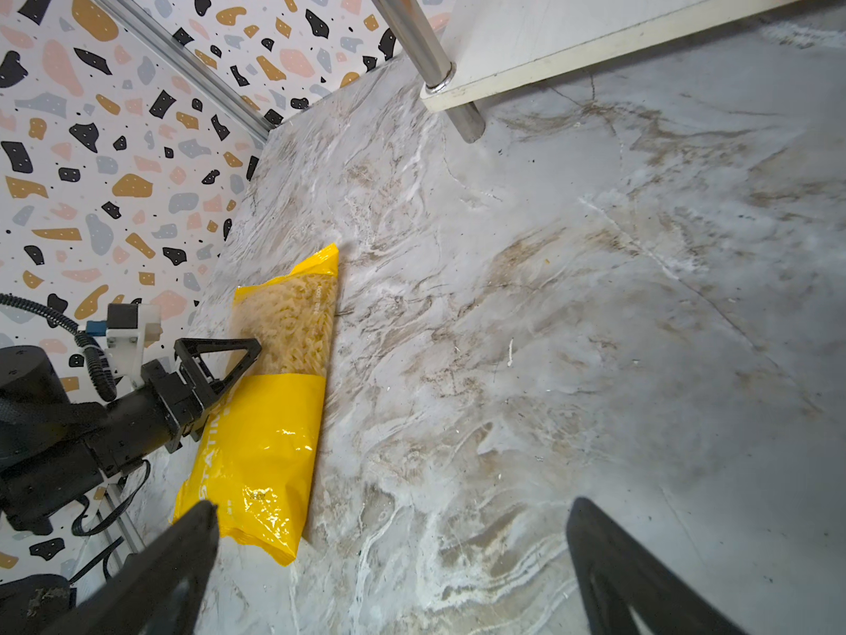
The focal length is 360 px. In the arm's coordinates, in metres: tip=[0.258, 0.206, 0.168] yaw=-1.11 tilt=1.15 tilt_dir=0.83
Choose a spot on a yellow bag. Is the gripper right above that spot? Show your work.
Yellow bag: pixel (250, 474)
Where the gripper would land: (562, 531)
Gap right in the picture ≈ -0.241 m
Gap up in the picture ≈ 0.046 m
Picture right, in the arm's axes = (cos(yaw), sin(yaw)) = (cos(-1.11), sin(-1.11)) = (0.445, -0.896)
Picture up, in the arm's axes = (-sin(yaw), cos(yaw)) = (0.896, 0.445)
Move = gap right × picture right + gap up × picture up = -0.241 × (0.445, -0.896) + 0.046 × (0.896, 0.445) = (-0.066, 0.236) m
Goal = tip + move = (0.258, 0.206) + (-0.066, 0.236) = (0.192, 0.442) m
Length of the move = √((-0.066)² + 0.236²) = 0.245 m
Lined up (within 0.02 m)? 0.245 ≥ 0.02, so no
